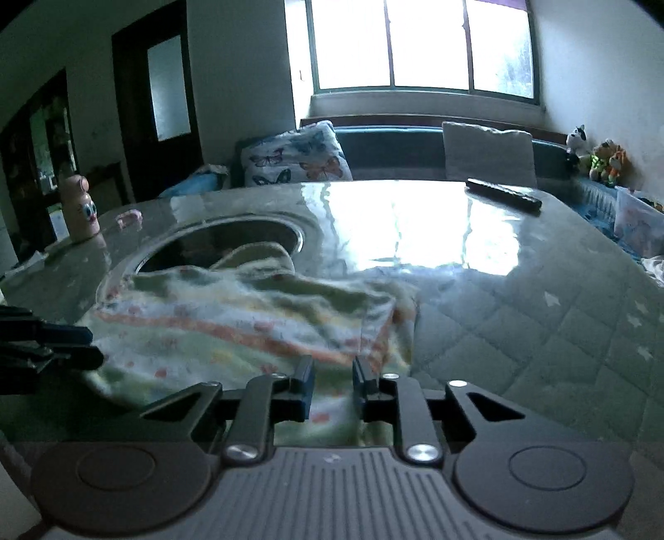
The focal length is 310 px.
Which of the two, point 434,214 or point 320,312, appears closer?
point 320,312

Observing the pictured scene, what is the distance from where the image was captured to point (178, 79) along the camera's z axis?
2.048 m

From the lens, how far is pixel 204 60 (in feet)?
5.509

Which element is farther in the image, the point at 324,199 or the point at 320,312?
the point at 324,199

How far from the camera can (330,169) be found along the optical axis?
1.680m

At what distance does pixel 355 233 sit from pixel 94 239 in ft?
1.873

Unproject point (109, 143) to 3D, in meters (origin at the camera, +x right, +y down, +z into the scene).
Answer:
(-2.091, -1.339, 2.079)

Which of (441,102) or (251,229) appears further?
(441,102)

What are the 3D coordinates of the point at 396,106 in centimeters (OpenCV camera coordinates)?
(54.1, -152.1, 224.3)

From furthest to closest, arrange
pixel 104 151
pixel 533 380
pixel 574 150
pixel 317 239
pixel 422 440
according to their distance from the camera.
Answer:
pixel 104 151 → pixel 574 150 → pixel 317 239 → pixel 533 380 → pixel 422 440

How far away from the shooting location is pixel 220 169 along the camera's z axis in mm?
1765

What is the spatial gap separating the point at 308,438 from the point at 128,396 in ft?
0.408

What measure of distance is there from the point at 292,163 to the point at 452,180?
962 mm

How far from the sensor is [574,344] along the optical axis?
18.6 centimetres

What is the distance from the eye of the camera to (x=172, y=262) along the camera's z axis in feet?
1.259

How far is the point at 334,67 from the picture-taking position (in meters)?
2.261

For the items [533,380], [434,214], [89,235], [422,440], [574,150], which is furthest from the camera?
[574,150]

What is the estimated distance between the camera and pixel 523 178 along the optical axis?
1.525m

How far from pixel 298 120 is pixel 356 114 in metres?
0.632

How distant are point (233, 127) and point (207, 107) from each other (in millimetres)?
295

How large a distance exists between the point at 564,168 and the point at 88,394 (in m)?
2.355

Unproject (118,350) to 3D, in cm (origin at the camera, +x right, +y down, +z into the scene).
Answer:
(-17.1, 5.1, 19.7)

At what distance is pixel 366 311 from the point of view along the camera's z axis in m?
0.226
